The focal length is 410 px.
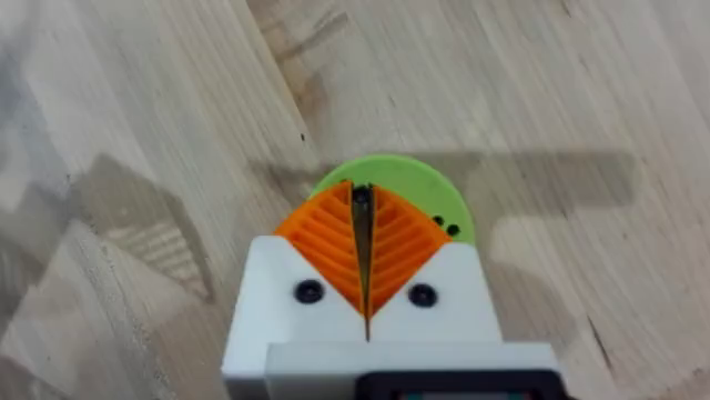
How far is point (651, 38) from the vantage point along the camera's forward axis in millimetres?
209

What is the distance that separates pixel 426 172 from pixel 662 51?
139 millimetres

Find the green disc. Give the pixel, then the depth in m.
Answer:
[427,190], 0.198 m

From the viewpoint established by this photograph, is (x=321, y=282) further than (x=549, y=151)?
No

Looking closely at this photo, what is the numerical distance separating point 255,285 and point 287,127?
110mm

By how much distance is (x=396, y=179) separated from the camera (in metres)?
0.200

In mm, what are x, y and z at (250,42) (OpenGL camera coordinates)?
(-61, 85, -226)

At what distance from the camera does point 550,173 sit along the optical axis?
8.36 inches

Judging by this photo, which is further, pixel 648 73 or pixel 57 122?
pixel 57 122

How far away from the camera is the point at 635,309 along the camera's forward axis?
0.208 metres

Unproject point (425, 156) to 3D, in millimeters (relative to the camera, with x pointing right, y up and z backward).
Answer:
(35, 21, -218)

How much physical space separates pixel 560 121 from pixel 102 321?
0.277m

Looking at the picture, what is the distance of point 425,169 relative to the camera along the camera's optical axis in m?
0.198

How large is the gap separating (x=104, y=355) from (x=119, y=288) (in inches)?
1.55

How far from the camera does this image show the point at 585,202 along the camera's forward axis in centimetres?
21.1

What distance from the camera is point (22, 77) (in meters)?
0.238

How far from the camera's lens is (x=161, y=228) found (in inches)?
9.05

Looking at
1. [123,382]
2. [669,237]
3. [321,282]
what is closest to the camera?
[321,282]
